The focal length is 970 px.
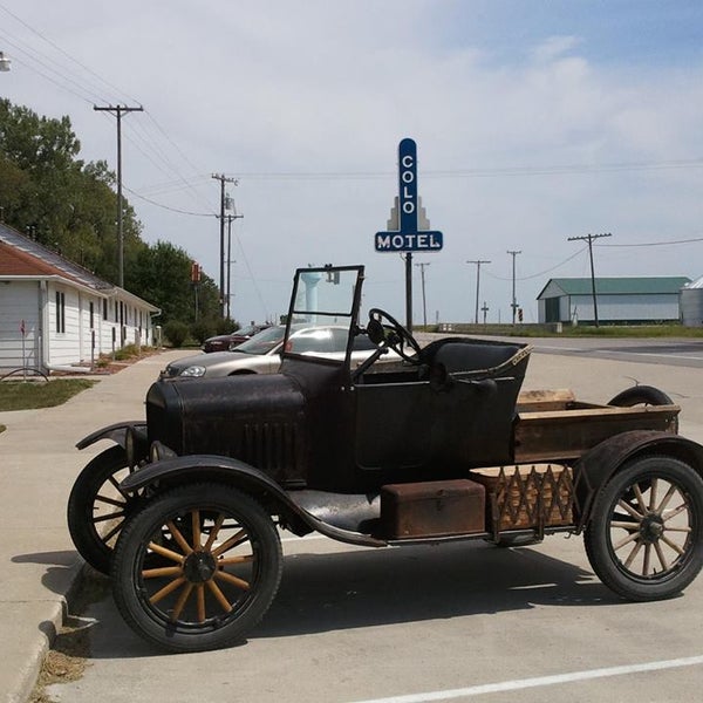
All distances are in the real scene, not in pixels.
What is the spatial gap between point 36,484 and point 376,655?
5283mm

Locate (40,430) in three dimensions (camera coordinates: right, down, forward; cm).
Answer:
(-430, 109, 1346)

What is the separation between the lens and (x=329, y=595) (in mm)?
5922

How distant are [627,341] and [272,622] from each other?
51.1 m

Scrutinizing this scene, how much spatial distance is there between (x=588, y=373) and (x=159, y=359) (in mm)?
17621

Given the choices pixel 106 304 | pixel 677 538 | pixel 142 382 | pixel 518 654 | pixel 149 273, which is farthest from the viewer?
pixel 149 273

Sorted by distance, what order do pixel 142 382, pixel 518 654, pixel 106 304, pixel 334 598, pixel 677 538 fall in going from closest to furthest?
1. pixel 518 654
2. pixel 334 598
3. pixel 677 538
4. pixel 142 382
5. pixel 106 304

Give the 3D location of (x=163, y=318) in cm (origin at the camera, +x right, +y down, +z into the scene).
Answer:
(-1341, -238, 6950)

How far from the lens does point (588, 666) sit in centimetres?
463

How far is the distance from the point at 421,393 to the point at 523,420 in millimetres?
663

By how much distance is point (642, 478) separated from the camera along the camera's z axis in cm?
570

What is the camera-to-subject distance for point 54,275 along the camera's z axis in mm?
25266

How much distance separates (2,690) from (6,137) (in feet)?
240

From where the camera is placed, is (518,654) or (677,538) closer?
(518,654)

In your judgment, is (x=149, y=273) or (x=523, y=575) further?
(x=149, y=273)

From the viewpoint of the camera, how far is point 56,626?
513cm

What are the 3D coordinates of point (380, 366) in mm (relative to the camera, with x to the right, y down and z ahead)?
(182, 93, 6180)

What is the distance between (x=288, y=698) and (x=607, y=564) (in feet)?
7.16

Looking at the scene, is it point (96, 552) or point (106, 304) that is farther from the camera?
point (106, 304)

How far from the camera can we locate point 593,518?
554 centimetres

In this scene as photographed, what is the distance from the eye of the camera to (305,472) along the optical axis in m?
5.48

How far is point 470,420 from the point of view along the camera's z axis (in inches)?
224

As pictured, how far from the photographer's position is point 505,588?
19.8 feet
